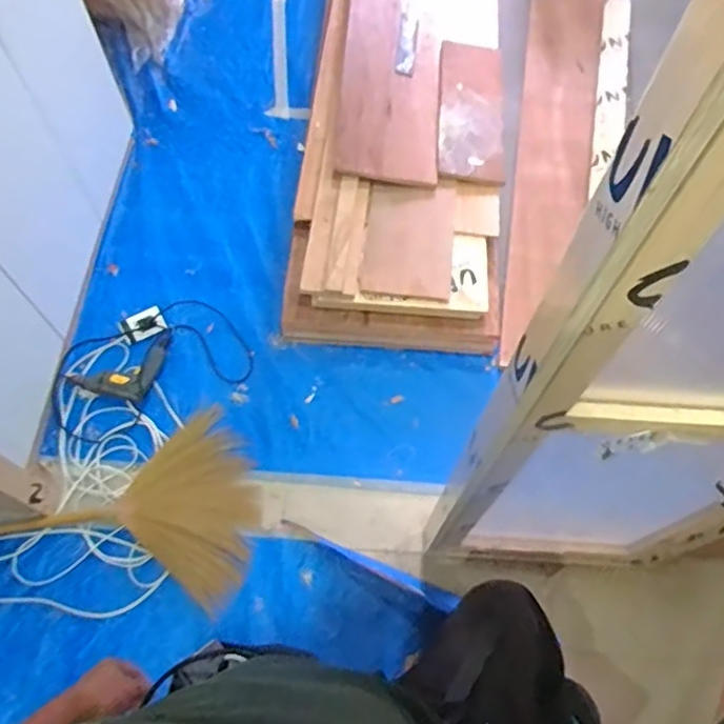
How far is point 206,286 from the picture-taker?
1928 millimetres

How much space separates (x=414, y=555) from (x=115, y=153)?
4.940 ft

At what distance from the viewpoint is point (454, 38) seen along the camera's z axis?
2.16 m

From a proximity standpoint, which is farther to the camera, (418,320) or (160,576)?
(418,320)

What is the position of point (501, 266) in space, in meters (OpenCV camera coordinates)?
(0.403, -0.275, 1.797)

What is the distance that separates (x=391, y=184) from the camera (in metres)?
1.89

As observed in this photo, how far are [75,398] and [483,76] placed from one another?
5.344ft

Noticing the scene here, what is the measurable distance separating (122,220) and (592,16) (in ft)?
5.81

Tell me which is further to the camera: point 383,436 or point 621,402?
point 383,436

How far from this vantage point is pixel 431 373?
1.76 meters

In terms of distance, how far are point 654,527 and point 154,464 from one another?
3.931 feet

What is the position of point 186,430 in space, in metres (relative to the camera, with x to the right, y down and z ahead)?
(-0.472, 0.186, 1.677)

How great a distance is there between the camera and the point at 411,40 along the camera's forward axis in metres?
2.10

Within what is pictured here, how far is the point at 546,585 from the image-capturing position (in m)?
1.48

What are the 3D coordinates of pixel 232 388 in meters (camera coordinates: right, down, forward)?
(-0.369, 0.076, 1.767)

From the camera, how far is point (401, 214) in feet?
6.11

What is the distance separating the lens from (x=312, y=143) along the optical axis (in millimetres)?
1906

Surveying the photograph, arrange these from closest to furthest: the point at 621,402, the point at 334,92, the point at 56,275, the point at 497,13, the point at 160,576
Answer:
1. the point at 621,402
2. the point at 160,576
3. the point at 56,275
4. the point at 334,92
5. the point at 497,13

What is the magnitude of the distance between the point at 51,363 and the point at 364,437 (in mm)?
893

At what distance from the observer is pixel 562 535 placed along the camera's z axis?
141.9 cm

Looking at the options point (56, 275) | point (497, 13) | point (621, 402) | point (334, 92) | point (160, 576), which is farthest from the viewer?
point (497, 13)

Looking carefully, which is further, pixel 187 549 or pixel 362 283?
pixel 362 283

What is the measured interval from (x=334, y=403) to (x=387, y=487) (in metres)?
0.29
